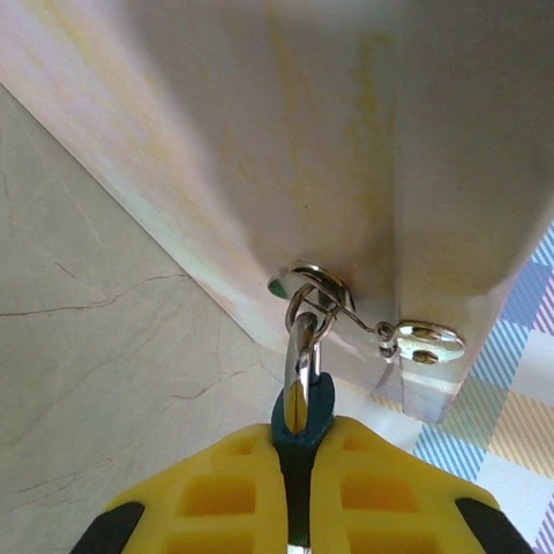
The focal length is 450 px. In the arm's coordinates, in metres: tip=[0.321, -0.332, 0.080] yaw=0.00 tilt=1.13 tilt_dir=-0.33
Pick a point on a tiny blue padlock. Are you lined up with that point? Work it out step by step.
Tiny blue padlock: at (301, 419)
Where the gripper would land if lowered vertically: (81, 349)
Offset right in the picture ≈ -0.001 m
Offset up in the picture ≈ 0.014 m, after correcting for the viewing angle (in raw pixels, the point is below the landing spot)
Picture right, in the arm's axes = (cos(yaw), sin(yaw)) = (cos(0.00), sin(0.00)) = (1.000, 0.000)
Picture up, in the arm's axes = (-sin(yaw), cos(yaw)) = (0.000, 1.000)
Move = offset right * picture right + offset up * picture up = -0.001 * (1.000, 0.000) + 0.014 * (0.000, 1.000) = (-0.001, 0.014) m
New position = tip + move = (0.321, -0.332) + (-0.001, 0.014) = (0.320, -0.318) m
Distance to move = sqrt((-0.001)^2 + 0.014^2) = 0.014 m
Lined up (within 0.02 m)? 0.014 < 0.02, so yes
